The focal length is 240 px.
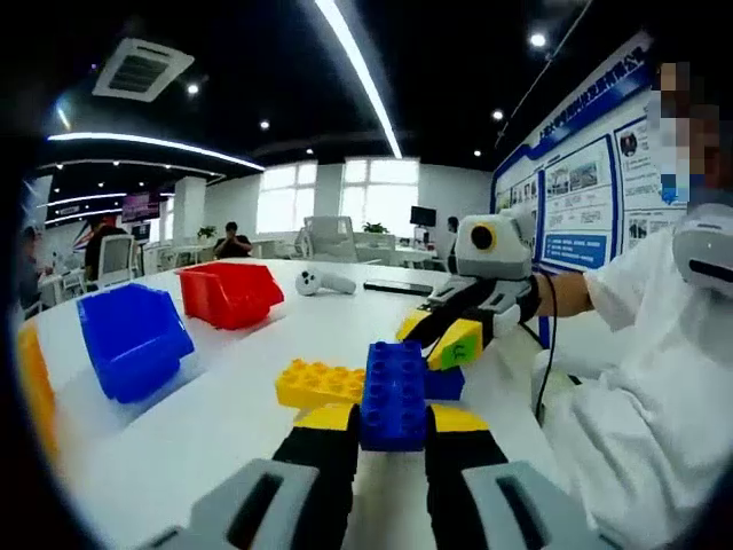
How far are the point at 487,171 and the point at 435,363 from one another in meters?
5.131

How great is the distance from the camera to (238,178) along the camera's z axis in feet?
15.178

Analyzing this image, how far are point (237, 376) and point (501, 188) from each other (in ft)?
14.260

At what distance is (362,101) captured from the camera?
8.222 feet

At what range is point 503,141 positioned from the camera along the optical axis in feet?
9.408

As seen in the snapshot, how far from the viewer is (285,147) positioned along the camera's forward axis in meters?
3.656

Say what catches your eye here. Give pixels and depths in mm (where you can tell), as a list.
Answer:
- yellow block (320, 383): 143 mm
- red bin (230, 293)
- blue bin (132, 340)
- white table (228, 435): 124 mm
- blue block (392, 393): 112 mm

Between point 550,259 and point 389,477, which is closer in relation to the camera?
point 389,477

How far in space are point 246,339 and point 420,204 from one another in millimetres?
4581

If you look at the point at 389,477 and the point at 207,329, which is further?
the point at 207,329

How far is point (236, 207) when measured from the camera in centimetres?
476.7

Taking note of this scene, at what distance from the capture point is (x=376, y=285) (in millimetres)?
574

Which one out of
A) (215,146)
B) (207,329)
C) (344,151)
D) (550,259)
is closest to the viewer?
(207,329)

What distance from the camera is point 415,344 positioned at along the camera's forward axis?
0.149m

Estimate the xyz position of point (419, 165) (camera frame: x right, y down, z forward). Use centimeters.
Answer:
(72.6, -256.9, 427.0)

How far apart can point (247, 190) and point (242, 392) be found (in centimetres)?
599.9

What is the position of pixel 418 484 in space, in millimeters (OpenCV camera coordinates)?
(21, 112, 111)

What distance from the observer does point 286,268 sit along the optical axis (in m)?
0.813
